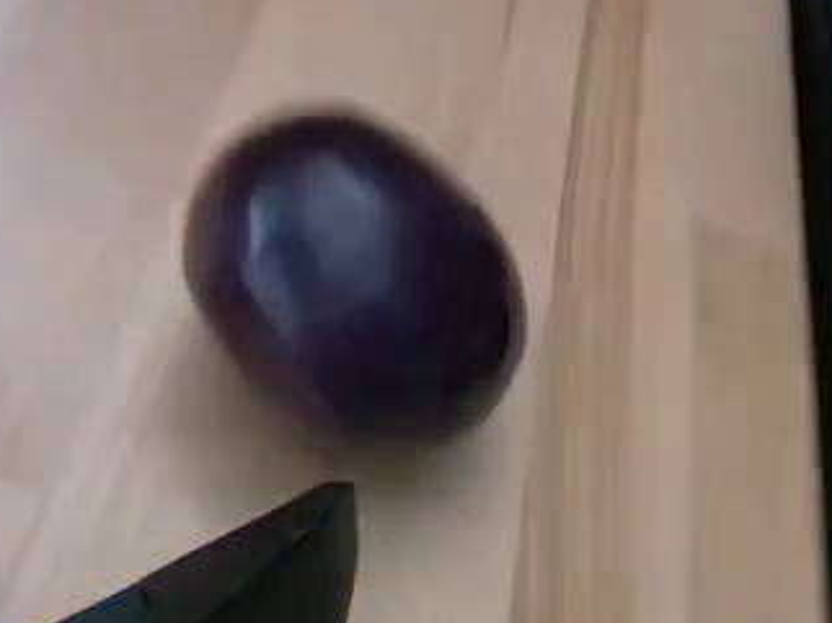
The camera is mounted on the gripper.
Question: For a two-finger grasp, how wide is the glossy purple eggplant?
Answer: around 2.6 inches

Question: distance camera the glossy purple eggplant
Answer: around 5.6 inches

